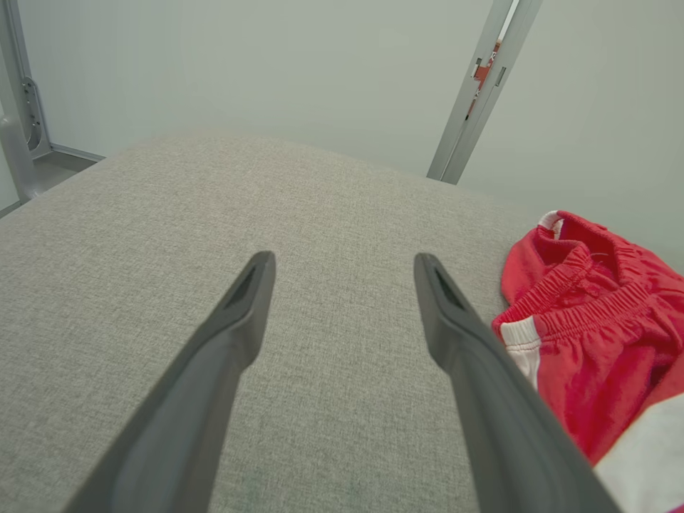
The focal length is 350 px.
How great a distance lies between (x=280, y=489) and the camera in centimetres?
15.7

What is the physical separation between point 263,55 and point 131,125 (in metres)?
0.387

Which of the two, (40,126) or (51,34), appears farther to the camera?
(40,126)

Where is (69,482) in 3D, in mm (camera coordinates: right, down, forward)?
(-115, 96, 141)

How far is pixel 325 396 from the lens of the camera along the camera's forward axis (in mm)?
191

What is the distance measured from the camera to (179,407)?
62mm

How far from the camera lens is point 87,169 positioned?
0.343 m

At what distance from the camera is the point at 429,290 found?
0.091 m

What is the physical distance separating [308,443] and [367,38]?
697 mm

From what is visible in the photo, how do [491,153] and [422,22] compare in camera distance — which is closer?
[422,22]

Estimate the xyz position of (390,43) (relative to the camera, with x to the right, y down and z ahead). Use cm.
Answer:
(9.2, -40.5, 64.5)

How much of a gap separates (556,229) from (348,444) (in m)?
0.249

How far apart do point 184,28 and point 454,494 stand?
0.860 metres

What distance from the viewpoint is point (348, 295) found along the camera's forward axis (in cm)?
24.7

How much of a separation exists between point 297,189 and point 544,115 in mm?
591

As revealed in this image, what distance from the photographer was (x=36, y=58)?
749 mm

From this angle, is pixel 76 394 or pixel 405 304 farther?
pixel 405 304

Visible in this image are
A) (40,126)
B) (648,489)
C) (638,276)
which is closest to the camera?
(648,489)

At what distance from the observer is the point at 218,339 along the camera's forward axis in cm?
7.4

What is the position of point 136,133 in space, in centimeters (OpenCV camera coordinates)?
(-50.6, -30.4, 82.5)

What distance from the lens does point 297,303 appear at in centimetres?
23.2

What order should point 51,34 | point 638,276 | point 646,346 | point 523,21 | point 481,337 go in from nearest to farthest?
point 481,337, point 646,346, point 638,276, point 523,21, point 51,34

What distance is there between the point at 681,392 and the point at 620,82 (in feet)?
2.292
